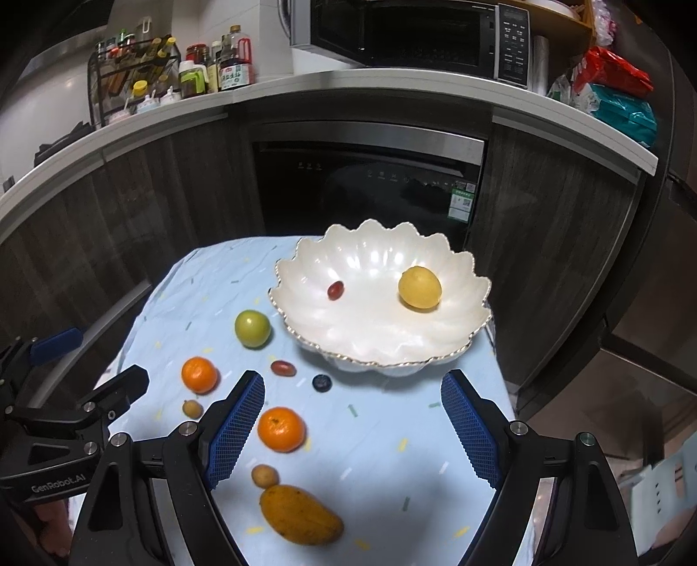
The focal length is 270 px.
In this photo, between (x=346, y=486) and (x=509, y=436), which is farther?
(x=346, y=486)

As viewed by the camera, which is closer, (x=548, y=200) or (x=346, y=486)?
(x=346, y=486)

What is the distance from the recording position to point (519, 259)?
0.484 m

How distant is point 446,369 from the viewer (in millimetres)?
307

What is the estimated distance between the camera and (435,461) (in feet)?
0.739

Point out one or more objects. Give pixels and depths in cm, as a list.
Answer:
- mango [301, 515]: 16.5 cm
- white scalloped bowl [370, 340]: 33.9 cm
- yellow lemon [420, 288]: 35.3 cm
- green fruit [252, 328]: 31.6 cm
- blueberry [322, 382]: 29.0 cm
- red date [335, 290]: 38.6 cm

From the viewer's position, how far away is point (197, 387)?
0.266 metres

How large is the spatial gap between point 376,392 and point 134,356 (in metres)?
0.360

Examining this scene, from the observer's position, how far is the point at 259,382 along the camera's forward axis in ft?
0.356

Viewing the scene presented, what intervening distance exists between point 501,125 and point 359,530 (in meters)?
0.599

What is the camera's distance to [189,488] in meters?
0.047

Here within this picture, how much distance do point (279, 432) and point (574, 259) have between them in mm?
595

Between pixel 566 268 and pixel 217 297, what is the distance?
67.8cm

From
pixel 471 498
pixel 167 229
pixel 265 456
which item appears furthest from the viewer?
pixel 167 229

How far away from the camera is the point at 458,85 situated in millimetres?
313

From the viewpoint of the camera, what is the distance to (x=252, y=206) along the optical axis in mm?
767

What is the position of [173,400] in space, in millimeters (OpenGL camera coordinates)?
(-225, -127, -266)

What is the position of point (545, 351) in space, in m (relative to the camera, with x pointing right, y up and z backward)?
(0.515, -0.137, -0.573)
